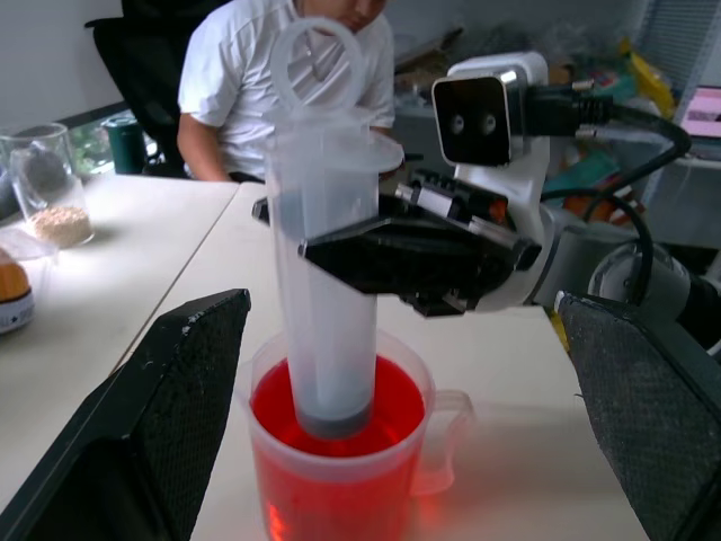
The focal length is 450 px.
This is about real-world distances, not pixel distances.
Operator: Compute the norm of the vector from the spot at (452, 503) to the spot at (541, 78).
Robot: Approximately 23.8 centimetres.
Operator: Please tell me the depth of the spot at (100, 272) as seen from the camera.
Robot: Approximately 44.1 centimetres.
Operator: Quick one: depth of the spot at (673, 282)?
Robot: It's about 25.6 centimetres away.
Operator: From where the camera stands, is the spot at (323, 192) or the spot at (353, 379) closer?
Robot: The spot at (323, 192), it seems.
Operator: Estimate how far from the lens the spot at (541, 78) is.
Robot: Looks like 18.7 centimetres.
Operator: Estimate the real-world distance between the spot at (673, 282) and the spot at (493, 278).
Robot: Somewhere around 14.5 centimetres.
Operator: What is the distance between the camera and the spot at (452, 503)?
Robot: About 26.7 centimetres.
